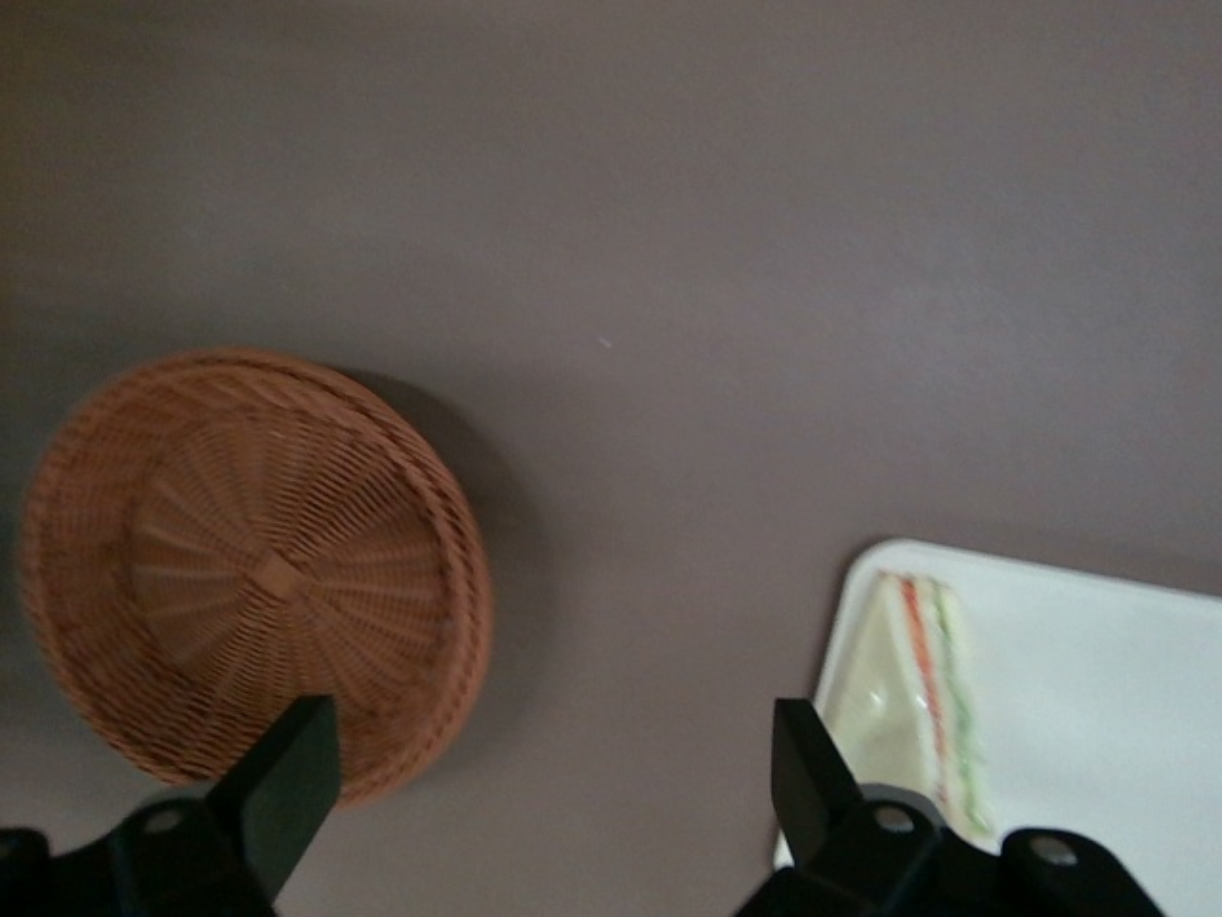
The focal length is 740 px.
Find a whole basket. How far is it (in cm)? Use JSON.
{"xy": [251, 562], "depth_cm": 47.8}
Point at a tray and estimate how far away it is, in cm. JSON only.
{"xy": [1108, 709], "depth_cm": 46.8}
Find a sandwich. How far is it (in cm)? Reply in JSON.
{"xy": [927, 709], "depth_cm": 45.0}
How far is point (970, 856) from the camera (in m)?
0.102
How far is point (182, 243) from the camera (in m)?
0.455
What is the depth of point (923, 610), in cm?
45.7
